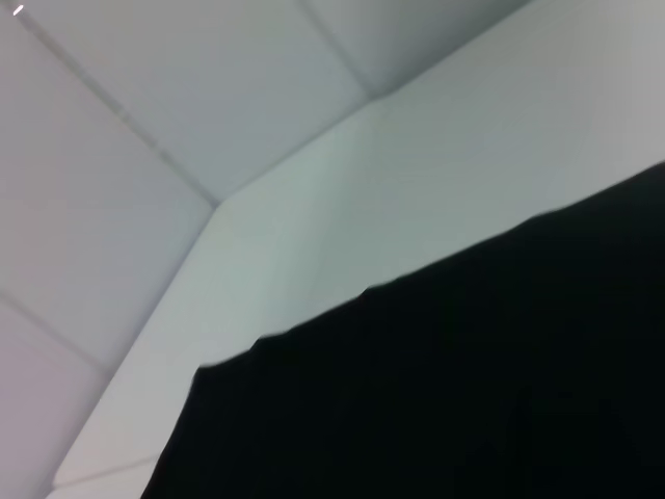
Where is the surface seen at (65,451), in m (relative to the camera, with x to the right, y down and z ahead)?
(-0.386, 0.284, 0.897)

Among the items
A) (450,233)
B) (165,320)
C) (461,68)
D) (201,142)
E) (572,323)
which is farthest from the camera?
(201,142)

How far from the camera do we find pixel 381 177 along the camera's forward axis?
2.574ft

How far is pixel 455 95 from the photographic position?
31.64 inches

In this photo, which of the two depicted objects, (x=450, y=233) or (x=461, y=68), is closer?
(x=450, y=233)

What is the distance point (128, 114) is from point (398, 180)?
0.631 metres

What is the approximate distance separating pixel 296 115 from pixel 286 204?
18.6cm

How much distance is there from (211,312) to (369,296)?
0.362m

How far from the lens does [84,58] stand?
1.086 m

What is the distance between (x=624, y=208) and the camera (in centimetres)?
42.7

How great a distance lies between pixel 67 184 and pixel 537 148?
2.527ft

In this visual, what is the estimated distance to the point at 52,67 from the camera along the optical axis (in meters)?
1.072

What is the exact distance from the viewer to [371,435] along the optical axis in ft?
1.467

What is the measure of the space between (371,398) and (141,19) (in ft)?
2.609

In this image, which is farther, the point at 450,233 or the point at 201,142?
the point at 201,142

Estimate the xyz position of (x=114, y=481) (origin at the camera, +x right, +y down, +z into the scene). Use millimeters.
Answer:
(-254, 262, 721)

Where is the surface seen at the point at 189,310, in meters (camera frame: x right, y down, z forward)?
(-0.226, 0.090, 0.953)

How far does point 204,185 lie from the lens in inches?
48.56

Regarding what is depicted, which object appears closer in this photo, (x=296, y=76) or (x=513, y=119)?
(x=513, y=119)

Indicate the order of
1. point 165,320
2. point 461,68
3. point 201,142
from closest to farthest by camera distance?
point 461,68 < point 165,320 < point 201,142

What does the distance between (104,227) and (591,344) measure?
879 mm

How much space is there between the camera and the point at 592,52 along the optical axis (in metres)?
0.625

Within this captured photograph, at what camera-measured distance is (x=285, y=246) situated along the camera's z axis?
2.811 ft
